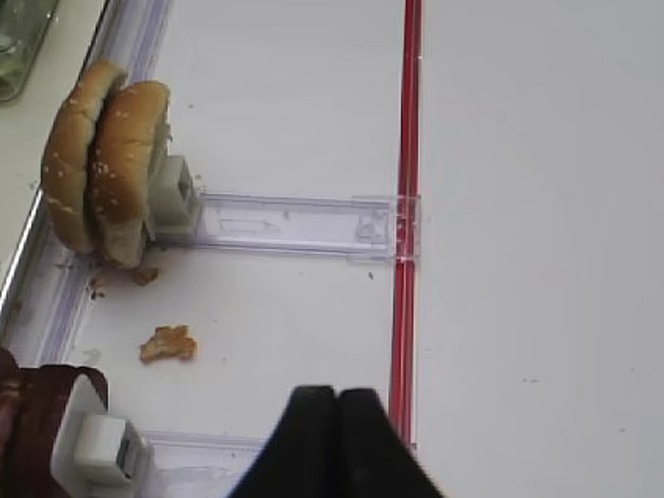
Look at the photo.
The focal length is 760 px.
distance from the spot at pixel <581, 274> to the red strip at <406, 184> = 0.10 m
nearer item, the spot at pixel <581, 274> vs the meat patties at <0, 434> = the meat patties at <0, 434>
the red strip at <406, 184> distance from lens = 0.40 m
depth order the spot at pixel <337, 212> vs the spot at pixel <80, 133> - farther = the spot at pixel <337, 212>
